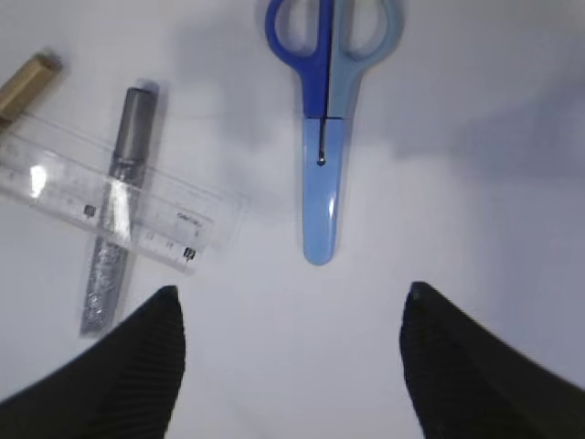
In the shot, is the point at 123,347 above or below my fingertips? The point at 123,347 appears below the fingertips in the shot.
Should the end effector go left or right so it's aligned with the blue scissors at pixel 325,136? The blue scissors at pixel 325,136 is positioned to the gripper's right.
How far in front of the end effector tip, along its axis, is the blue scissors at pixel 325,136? Along the tool axis, the blue scissors at pixel 325,136 sits beyond the tool tip by 8.8 centimeters.
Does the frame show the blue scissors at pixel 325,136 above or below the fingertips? In the frame, the blue scissors at pixel 325,136 is above the fingertips.
